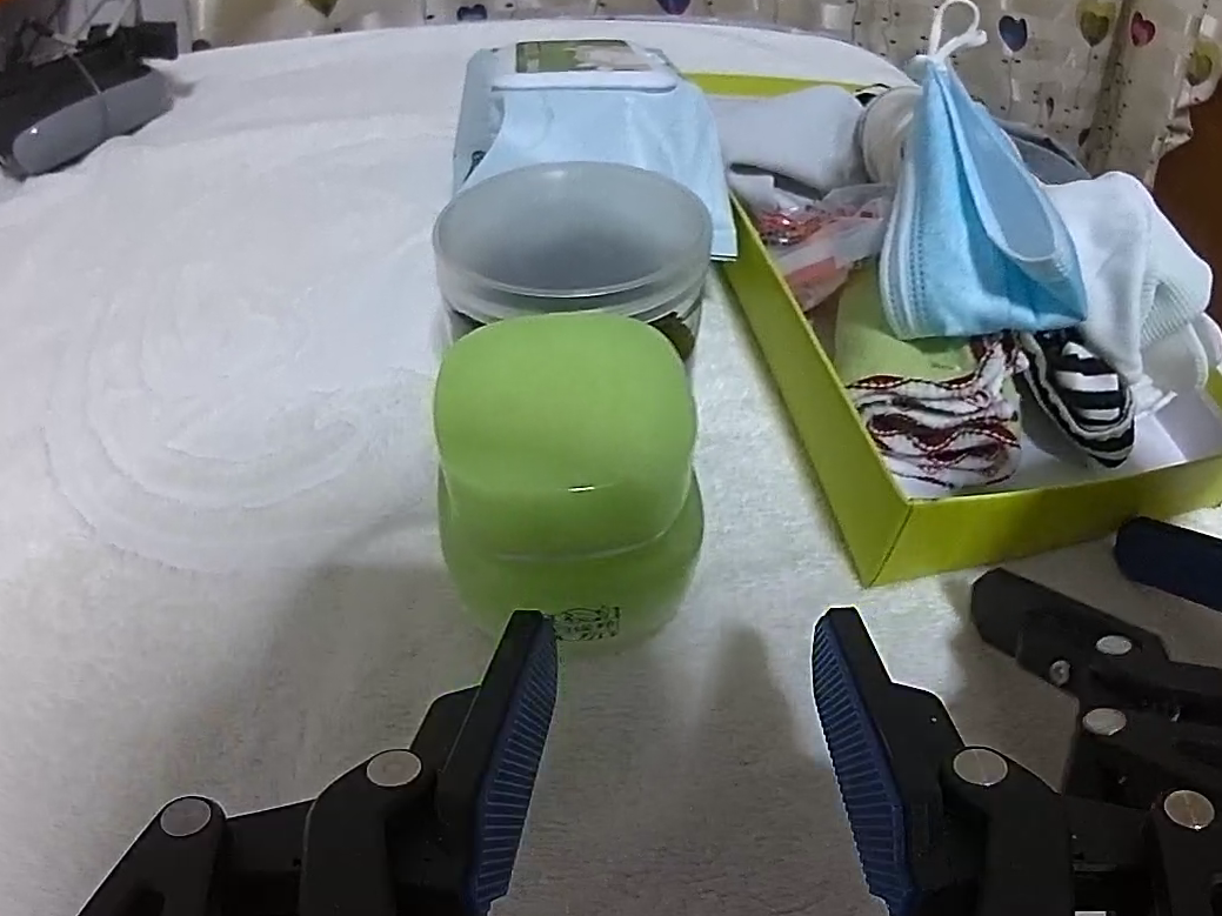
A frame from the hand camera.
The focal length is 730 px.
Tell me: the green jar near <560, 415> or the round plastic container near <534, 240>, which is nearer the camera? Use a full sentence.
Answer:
In this photo, of the green jar near <560, 415> and the round plastic container near <534, 240>, the one closer to the camera is the green jar.
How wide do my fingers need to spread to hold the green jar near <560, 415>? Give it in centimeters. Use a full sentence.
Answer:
For the green jar near <560, 415>, the width is 4.5 centimeters.
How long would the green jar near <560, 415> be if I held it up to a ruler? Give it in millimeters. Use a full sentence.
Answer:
The true length of the green jar near <560, 415>, not its pixel size, is 67 millimeters.
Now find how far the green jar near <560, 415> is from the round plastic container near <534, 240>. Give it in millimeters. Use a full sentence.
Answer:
The direct distance between the round plastic container near <534, 240> and the green jar near <560, 415> works out to 65 millimeters.
